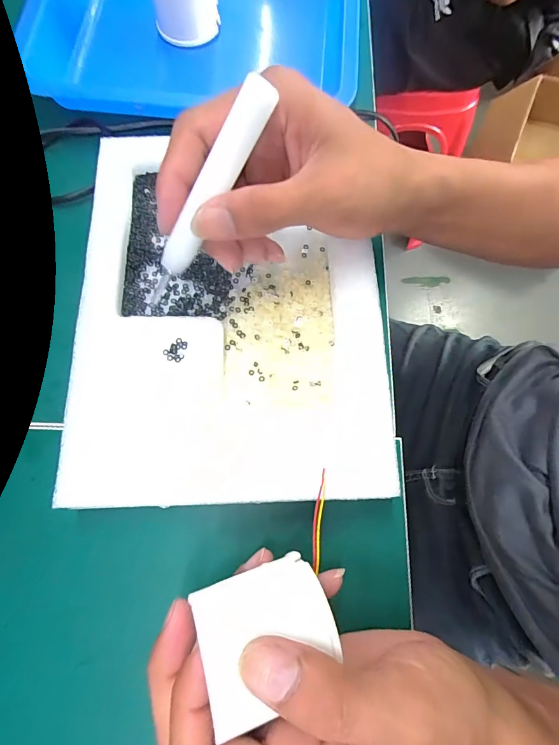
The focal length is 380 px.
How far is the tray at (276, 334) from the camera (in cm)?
24.1
